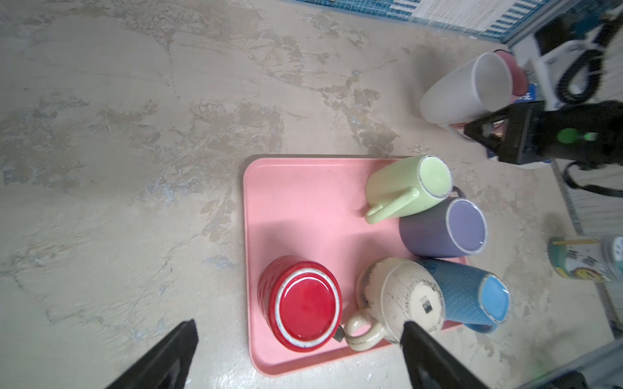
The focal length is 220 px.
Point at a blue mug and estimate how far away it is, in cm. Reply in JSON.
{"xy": [477, 296], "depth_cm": 26.3}
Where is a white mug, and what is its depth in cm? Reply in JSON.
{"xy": [399, 295], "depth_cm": 25.6}
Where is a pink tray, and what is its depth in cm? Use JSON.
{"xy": [306, 206], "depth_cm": 34.0}
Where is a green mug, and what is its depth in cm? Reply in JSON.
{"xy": [412, 184], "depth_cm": 28.5}
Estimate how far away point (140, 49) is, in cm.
33.2
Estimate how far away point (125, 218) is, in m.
0.276
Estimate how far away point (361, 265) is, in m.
0.342
